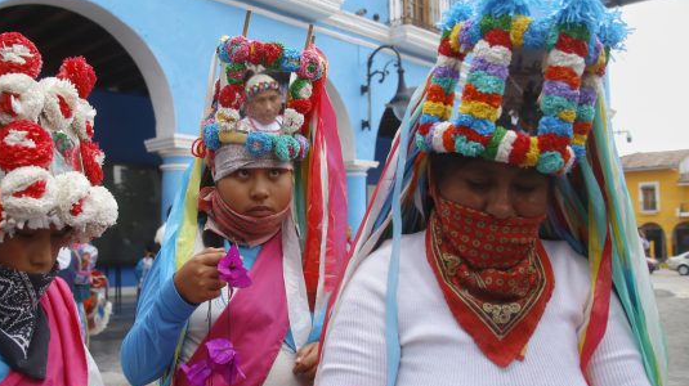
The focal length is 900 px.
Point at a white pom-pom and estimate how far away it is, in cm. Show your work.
Position in the image: (28, 196)
Edges: (18, 169), (39, 228)
Apparent size = sqrt((39 - 18)^2 + (228 - 169)^2) = 63 px
Physical size: about 9.0 cm
Depth = focal length * physical size / apparent size = 900 * 9.0 / 63 = 128.6 cm
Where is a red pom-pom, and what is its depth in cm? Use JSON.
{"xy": [23, 146], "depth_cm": 130.8}
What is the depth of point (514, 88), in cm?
132.2
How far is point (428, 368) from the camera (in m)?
1.207
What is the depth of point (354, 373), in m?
1.209
